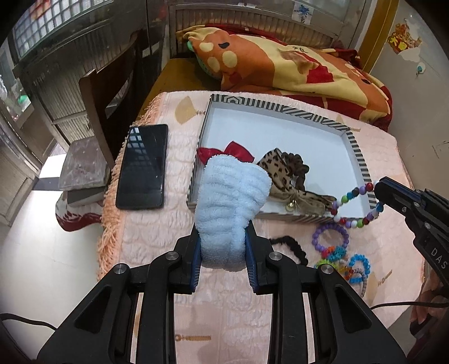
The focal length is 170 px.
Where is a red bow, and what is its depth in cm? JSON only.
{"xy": [234, 149], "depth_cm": 25.3}
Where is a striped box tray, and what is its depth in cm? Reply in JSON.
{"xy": [262, 126], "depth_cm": 31.7}
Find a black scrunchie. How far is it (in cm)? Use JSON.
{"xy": [287, 240], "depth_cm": 21.2}
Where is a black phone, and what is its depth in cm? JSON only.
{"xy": [142, 172], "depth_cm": 24.3}
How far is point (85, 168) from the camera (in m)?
0.53
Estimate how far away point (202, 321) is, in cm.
16.3
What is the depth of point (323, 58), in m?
0.36
